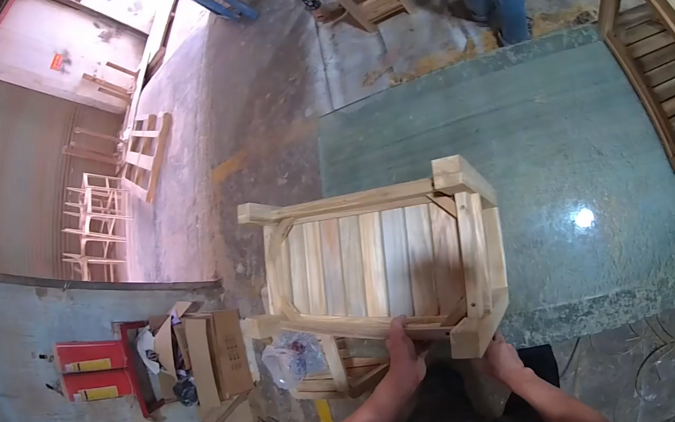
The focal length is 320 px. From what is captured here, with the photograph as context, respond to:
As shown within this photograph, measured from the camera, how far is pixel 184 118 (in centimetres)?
269.2

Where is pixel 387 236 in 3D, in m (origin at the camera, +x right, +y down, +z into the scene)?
(0.096, 0.051, 0.619)

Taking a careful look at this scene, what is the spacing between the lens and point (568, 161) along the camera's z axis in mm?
682

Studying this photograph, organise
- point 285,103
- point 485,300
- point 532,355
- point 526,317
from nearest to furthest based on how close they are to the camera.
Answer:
point 485,300, point 526,317, point 532,355, point 285,103

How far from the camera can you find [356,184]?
1057 mm

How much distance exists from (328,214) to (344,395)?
750mm

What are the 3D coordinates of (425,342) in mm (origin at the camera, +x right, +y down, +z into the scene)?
(157, 248, 546)

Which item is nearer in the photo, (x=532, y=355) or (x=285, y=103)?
(x=532, y=355)

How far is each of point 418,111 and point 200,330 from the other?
4.974 feet

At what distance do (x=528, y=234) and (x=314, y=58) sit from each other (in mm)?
1583

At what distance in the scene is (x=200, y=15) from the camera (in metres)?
3.22

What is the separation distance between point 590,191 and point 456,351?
59.5 centimetres

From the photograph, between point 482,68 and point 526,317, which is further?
point 482,68

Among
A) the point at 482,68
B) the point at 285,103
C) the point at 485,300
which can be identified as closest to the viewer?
the point at 485,300

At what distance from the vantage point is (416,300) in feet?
1.88

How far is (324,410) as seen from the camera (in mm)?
1495

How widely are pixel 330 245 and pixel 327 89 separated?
1243 mm

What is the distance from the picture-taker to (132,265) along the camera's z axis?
3157mm

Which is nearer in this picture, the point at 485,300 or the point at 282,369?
the point at 485,300

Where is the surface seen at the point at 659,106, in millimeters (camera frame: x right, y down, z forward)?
(837, -255, 477)

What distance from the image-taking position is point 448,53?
1.32 metres

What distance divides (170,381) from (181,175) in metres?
1.75

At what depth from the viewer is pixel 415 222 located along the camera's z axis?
58.6cm
